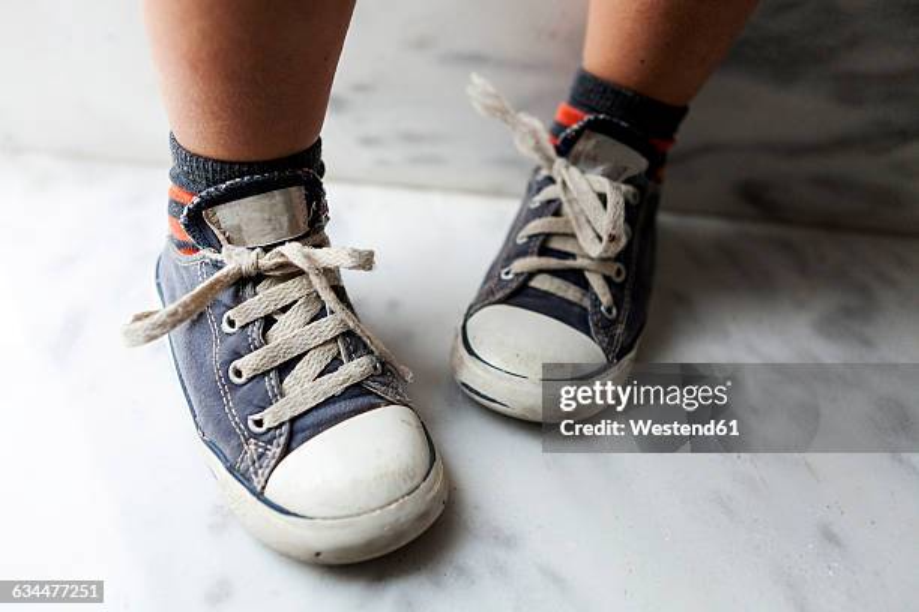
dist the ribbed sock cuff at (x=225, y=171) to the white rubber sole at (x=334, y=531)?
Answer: Approximately 124 mm.
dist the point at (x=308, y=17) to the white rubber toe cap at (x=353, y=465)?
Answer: Approximately 143 mm.
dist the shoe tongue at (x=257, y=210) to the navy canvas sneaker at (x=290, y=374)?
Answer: Approximately 56 mm.
